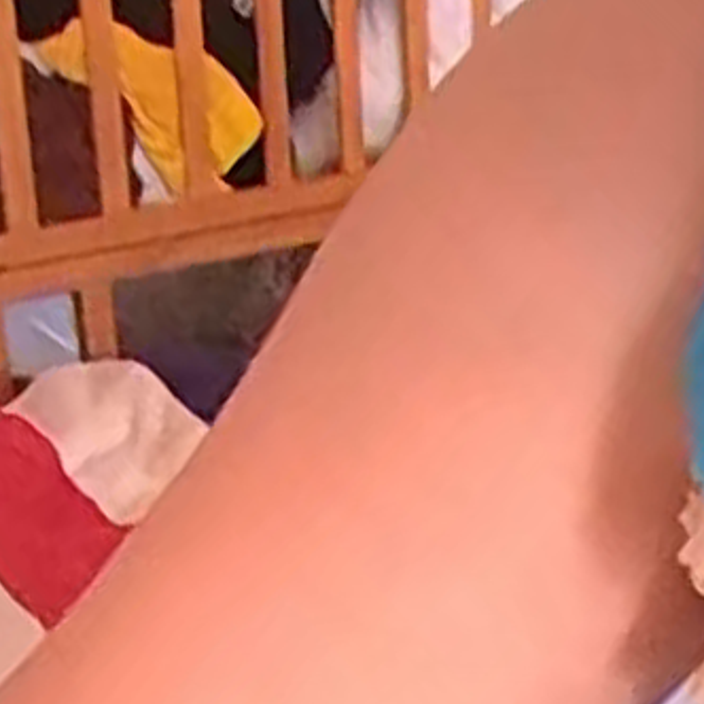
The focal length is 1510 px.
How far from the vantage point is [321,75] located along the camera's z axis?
1.477 metres

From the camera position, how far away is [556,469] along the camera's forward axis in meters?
0.238

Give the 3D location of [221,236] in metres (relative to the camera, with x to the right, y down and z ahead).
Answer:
(-0.122, -0.108, 1.427)

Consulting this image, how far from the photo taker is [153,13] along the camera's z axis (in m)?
1.356

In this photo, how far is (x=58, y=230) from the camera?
4.346ft

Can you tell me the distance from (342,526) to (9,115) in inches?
43.19

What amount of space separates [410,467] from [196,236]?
3.822 ft

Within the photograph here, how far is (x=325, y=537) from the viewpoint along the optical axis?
0.260 meters

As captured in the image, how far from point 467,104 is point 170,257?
45.13 inches

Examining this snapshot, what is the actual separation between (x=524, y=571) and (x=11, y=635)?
919 mm

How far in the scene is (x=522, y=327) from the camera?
235 millimetres

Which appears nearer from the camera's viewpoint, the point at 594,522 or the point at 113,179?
the point at 594,522

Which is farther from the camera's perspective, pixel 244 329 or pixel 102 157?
pixel 244 329

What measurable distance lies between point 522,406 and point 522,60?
6.3 centimetres

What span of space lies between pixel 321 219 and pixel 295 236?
0.109 feet

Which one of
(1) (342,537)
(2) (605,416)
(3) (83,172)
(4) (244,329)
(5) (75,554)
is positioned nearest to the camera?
(2) (605,416)

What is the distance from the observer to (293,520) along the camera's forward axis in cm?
26.4

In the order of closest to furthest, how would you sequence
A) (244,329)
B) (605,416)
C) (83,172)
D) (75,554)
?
(605,416)
(75,554)
(83,172)
(244,329)

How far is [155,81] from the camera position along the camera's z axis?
1358 mm

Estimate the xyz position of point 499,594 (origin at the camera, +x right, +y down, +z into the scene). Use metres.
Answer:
(0.024, 0.040, 0.248)

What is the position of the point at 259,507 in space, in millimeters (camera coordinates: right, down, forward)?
(-16, 28, 271)

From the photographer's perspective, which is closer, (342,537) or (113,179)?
(342,537)

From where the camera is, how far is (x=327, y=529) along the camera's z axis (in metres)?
0.260
